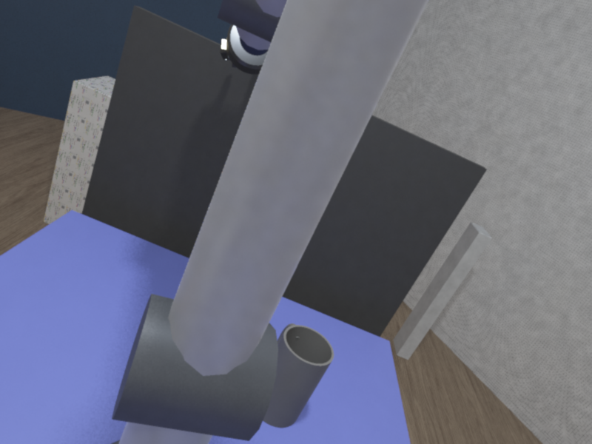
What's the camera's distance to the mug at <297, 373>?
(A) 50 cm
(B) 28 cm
A
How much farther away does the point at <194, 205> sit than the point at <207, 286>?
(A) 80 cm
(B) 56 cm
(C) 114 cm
B
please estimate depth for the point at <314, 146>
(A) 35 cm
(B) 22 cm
B
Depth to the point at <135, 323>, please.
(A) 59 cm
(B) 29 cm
A
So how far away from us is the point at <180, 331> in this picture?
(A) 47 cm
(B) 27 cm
B
